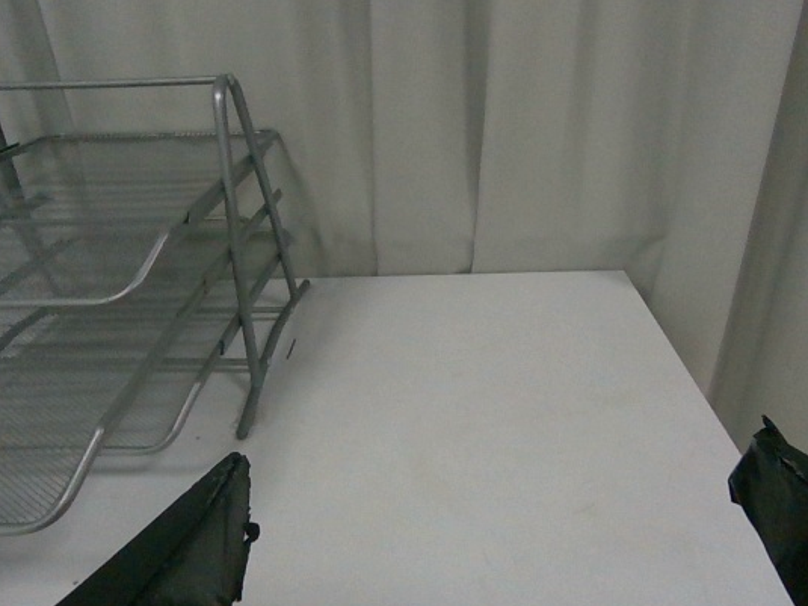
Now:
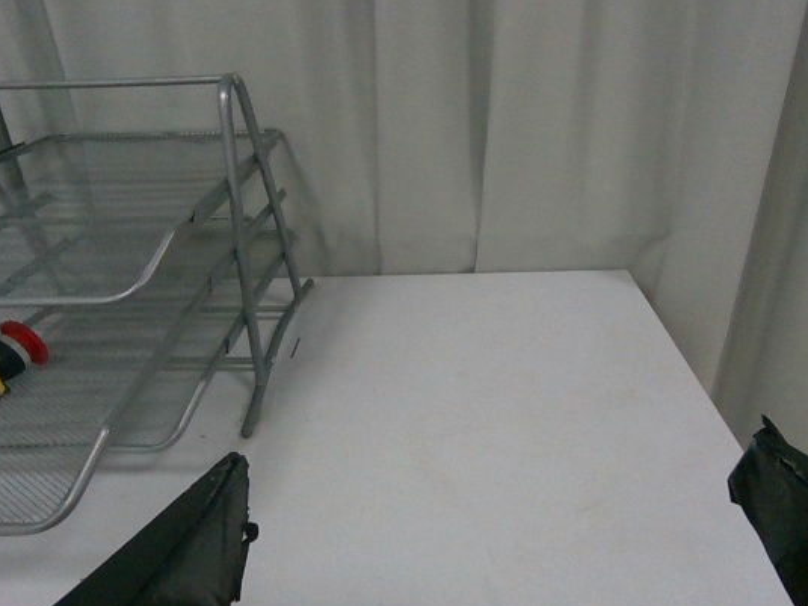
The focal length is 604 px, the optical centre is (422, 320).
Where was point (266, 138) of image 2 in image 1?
[262, 138]
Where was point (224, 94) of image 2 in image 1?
[219, 95]
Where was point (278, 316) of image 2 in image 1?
[274, 317]
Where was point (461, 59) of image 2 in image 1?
[457, 60]
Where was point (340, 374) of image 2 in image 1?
[336, 375]
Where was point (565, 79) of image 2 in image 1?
[561, 79]
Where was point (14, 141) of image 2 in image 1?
[9, 142]
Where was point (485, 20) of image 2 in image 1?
[481, 20]
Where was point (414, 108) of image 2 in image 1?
[410, 108]
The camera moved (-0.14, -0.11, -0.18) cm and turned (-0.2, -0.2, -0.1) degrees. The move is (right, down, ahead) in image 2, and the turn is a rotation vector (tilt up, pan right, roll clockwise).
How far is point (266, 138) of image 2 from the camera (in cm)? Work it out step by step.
Same point in image 1: (262, 138)
Lens distortion: small
With the camera's turn undone = (262, 138) rotated by (0.2, 0.2, 0.1) degrees = (264, 136)
Shift in x = 264 - 266 = -2 px, too small to triangulate
Depth ≈ 60.9 cm
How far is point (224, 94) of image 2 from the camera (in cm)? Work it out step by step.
Same point in image 1: (219, 95)
Lens distortion: small
With the camera's turn undone = (219, 95) rotated by (0.2, 0.2, 0.1) degrees = (221, 93)
Shift in x = 221 - 224 = -3 px, too small to triangulate
Depth ≈ 44.7 cm
